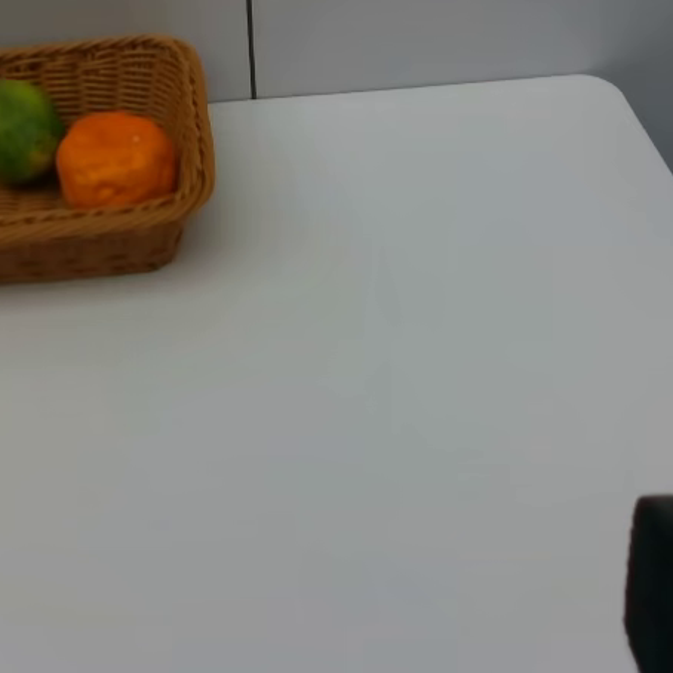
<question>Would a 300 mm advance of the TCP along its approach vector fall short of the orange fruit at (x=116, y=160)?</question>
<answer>Yes</answer>
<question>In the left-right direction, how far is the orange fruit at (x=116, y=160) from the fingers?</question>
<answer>Left 90 mm</answer>
